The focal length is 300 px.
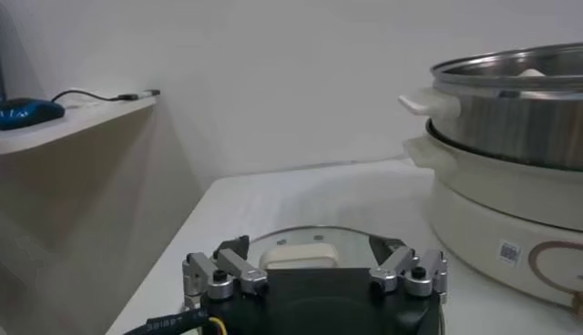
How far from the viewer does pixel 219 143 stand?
2.277ft

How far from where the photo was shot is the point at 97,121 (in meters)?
0.486

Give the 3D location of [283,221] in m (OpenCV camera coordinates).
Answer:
(-0.018, 0.084, 0.494)

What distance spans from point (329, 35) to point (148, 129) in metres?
0.456

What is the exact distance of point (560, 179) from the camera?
0.241 metres

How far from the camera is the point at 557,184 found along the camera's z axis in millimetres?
244

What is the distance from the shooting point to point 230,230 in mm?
492

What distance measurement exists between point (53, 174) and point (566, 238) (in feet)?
3.212

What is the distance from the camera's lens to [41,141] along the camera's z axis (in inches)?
15.23

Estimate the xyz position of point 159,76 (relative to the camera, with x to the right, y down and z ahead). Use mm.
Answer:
(-293, -203, 648)

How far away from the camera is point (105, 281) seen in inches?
34.22

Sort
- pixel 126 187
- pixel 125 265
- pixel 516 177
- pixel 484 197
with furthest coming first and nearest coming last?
1. pixel 125 265
2. pixel 126 187
3. pixel 484 197
4. pixel 516 177

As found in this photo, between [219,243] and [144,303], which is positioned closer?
[144,303]

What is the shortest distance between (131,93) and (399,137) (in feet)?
1.986

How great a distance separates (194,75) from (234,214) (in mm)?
320

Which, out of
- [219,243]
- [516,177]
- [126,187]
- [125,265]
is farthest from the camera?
[125,265]

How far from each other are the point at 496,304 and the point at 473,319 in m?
0.033

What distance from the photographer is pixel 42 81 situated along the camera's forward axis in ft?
2.196

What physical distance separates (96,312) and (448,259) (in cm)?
103.3

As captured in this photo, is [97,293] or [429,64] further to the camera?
[97,293]

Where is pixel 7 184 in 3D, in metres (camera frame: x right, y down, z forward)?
(-0.742, 0.036, 0.768)

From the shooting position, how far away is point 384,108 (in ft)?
2.099

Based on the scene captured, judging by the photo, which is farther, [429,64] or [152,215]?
[152,215]
